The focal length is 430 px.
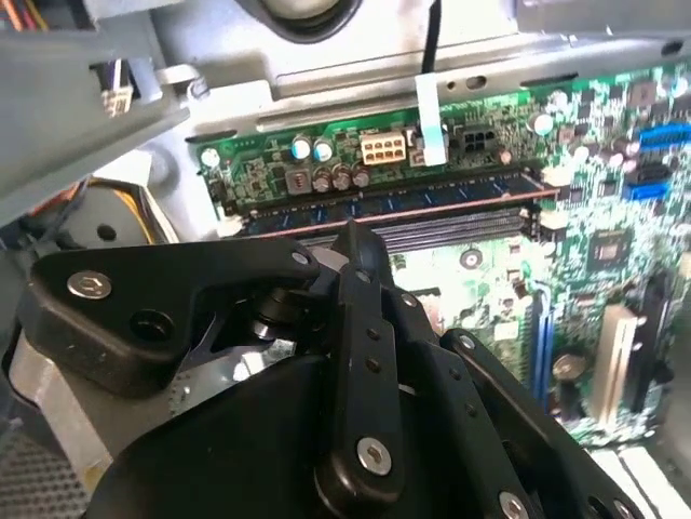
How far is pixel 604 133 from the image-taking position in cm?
19.4

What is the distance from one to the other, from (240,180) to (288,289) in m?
0.109

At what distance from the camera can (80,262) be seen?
7.2cm

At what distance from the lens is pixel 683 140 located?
191 millimetres

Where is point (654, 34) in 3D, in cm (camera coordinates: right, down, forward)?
(7.6, -5.5, 10.3)

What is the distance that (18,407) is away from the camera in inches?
2.84

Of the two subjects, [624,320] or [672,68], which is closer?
[672,68]

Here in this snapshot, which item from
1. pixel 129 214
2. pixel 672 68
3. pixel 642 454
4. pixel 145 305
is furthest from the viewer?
pixel 642 454

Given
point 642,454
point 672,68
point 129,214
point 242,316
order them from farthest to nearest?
point 642,454 → point 129,214 → point 672,68 → point 242,316

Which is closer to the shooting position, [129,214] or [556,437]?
[556,437]

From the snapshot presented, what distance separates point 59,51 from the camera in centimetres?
11.5

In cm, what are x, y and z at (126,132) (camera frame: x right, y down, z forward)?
(-7.2, -4.2, 13.9)

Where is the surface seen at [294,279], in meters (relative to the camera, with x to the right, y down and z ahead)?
(-0.013, 0.005, 0.108)

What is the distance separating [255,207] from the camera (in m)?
0.205

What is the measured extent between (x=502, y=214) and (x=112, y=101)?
171mm

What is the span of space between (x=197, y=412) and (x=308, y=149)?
0.466ft

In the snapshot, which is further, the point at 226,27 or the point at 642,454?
the point at 642,454

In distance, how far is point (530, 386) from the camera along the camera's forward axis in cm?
26.5

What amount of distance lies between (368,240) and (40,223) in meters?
0.184

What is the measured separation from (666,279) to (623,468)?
0.140 m

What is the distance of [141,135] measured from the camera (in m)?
0.143

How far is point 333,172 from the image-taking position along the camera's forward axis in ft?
0.638
